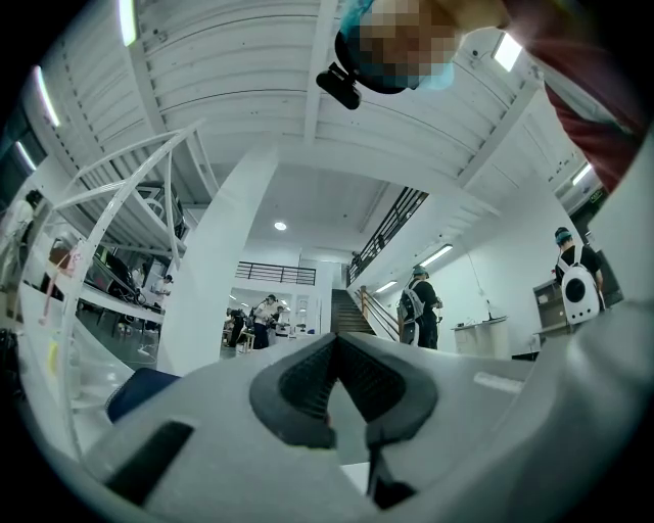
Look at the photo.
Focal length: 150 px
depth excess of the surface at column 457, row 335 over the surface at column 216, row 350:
6 ft.
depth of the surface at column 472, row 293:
8 ft.
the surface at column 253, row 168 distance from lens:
3 ft.
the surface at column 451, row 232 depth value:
9 ft.
